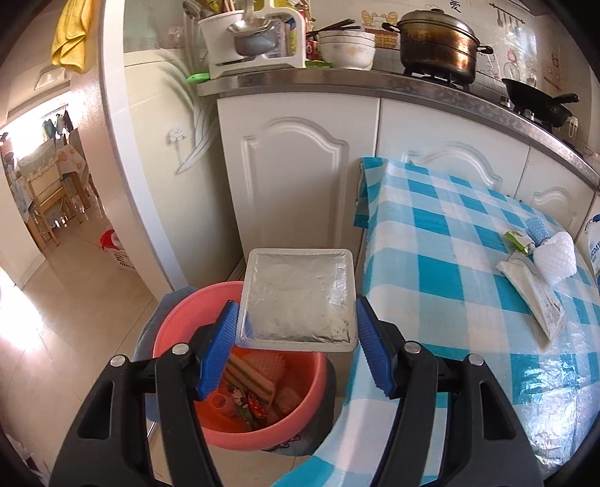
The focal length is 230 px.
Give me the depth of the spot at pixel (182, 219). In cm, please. 61.5
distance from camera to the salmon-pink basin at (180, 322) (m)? 0.287
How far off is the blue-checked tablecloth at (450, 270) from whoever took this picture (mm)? 220
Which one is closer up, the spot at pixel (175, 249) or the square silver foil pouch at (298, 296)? square silver foil pouch at (298, 296)
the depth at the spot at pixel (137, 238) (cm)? 49.8
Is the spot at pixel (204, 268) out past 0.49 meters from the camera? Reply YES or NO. YES.
